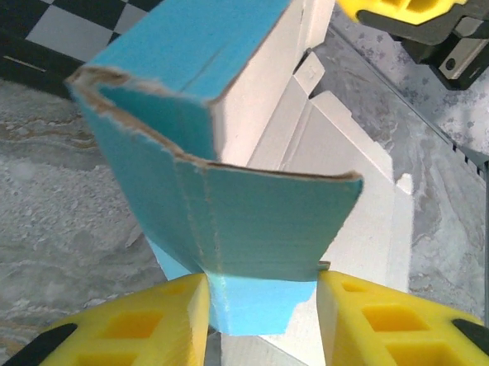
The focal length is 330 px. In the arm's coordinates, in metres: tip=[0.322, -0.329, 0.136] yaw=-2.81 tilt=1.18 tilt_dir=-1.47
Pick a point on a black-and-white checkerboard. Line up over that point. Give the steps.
Black-and-white checkerboard: pixel (69, 11)
Where the gripper would land: (261, 290)
Error right in the image ≈ -0.109 m
Error up in the image ≈ 0.187 m
Image right, in the arm's axes = (cos(yaw), sin(yaw)) = (cos(-2.81), sin(-2.81)) = (-0.946, -0.326)
Image up, in the arm's axes = (-sin(yaw), cos(yaw)) = (0.326, -0.946)
Move = error right × image right + error up × image up = -0.109 × (-0.946, -0.326) + 0.187 × (0.326, -0.946) = (0.164, -0.141) m
New position = tip + move = (0.322, -0.329) + (0.164, -0.141) = (0.486, -0.470) m
Length of the move = √(0.164² + (-0.141)²) = 0.216 m
Lined up already (within 0.02 m)? 0.216 ≥ 0.02, so no
